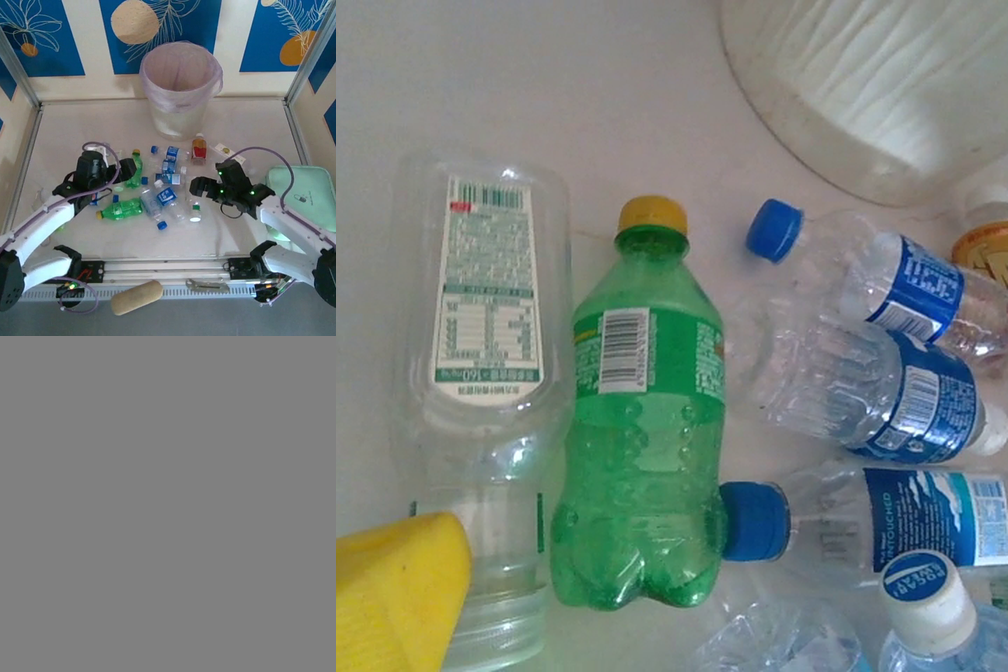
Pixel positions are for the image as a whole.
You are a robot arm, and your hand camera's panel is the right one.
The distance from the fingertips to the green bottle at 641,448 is 10 cm.
